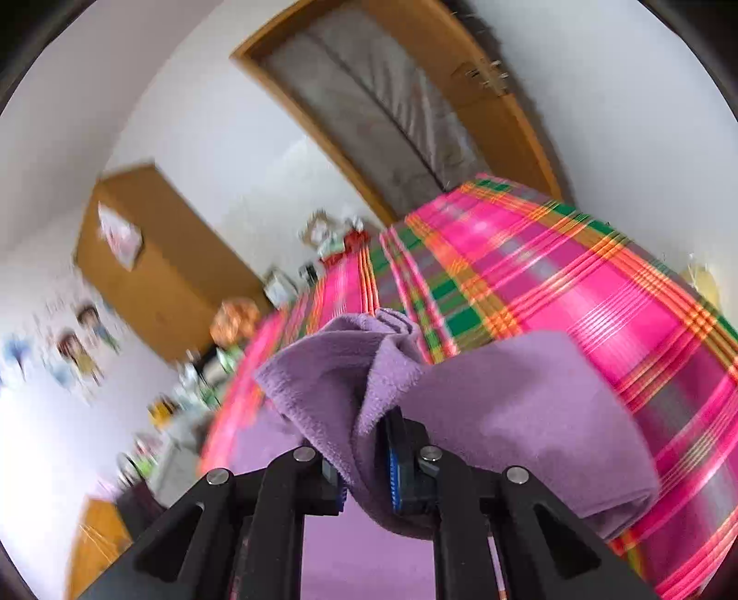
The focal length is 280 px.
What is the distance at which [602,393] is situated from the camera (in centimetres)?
12.7

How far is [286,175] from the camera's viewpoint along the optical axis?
1538 millimetres

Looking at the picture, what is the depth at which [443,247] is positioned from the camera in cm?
41.3

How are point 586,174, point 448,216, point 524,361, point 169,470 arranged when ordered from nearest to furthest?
point 524,361, point 448,216, point 586,174, point 169,470

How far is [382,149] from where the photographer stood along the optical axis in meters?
1.643

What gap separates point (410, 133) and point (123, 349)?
2538mm

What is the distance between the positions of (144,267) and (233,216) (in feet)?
2.322

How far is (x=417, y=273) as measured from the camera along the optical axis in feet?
1.340

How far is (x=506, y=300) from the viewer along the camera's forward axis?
0.252 metres

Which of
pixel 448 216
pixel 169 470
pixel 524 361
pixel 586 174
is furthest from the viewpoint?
pixel 169 470

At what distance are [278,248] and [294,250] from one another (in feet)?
0.388

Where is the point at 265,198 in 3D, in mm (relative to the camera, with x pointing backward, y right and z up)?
(-1626, -651, 812)

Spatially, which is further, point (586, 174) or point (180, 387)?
point (180, 387)

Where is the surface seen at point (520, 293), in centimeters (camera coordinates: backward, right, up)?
(-24.4, 14.8, 3.0)

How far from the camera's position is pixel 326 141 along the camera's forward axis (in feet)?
4.581

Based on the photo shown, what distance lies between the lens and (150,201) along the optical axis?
128.2 cm

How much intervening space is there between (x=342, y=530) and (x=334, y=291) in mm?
470

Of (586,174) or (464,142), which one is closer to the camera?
(586,174)

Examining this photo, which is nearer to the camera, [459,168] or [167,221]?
[167,221]

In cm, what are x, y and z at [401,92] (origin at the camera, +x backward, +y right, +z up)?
(-139.1, 23.0, 152.2)

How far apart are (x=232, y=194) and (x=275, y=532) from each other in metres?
2.007

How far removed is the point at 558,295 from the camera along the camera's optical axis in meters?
0.209

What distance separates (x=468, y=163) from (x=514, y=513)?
208.5 cm
